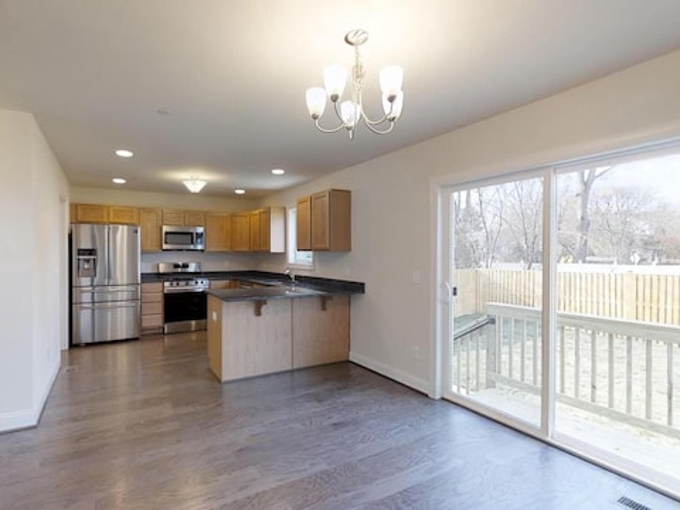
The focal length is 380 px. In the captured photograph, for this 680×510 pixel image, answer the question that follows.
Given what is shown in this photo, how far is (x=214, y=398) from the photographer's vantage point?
11.2 feet

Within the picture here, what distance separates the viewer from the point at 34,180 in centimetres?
280

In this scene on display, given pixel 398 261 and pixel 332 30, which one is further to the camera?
pixel 398 261

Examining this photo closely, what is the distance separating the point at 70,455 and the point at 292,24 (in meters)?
2.96

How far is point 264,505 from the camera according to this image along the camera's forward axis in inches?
79.7

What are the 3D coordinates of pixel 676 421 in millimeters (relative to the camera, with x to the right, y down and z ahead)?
(2067, 1033, 2585)

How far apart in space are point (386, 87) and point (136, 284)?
522cm

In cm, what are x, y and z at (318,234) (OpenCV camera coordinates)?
(-30, -26, 484)

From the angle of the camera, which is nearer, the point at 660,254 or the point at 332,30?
the point at 332,30

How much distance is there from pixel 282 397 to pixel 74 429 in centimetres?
170

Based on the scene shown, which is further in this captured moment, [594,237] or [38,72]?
[594,237]

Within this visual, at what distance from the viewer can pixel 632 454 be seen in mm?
2687

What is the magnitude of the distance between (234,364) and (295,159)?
239 centimetres

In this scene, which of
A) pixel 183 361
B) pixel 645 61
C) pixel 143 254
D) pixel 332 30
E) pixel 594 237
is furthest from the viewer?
pixel 143 254

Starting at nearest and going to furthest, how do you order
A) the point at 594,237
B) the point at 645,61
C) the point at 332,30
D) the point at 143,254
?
1. the point at 332,30
2. the point at 645,61
3. the point at 594,237
4. the point at 143,254

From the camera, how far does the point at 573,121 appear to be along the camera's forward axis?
271 centimetres

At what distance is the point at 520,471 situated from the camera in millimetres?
2528

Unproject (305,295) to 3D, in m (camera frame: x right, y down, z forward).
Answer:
(-0.41, 0.46, 4.32)

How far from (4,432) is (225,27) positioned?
10.6 ft

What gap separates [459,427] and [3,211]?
391 cm

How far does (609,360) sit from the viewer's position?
284 centimetres

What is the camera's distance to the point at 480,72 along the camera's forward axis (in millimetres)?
2400

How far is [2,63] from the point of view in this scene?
1973 millimetres
